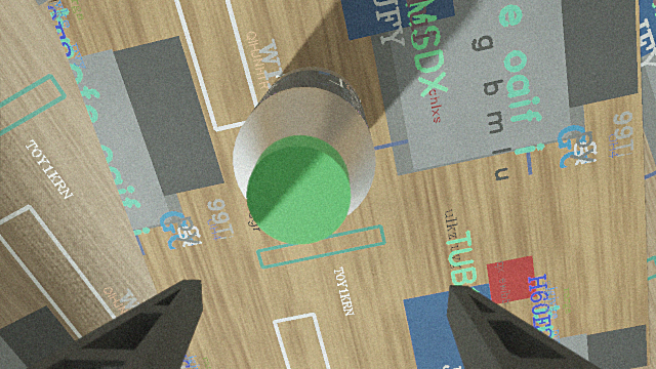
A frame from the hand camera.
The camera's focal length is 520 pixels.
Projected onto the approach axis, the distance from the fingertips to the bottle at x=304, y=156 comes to 18 millimeters.
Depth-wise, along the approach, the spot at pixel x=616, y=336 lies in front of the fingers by 133 millimeters.
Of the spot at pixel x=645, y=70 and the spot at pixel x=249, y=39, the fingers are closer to the spot at pixel x=249, y=39.
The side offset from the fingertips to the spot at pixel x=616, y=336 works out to 162 millimeters to the right.
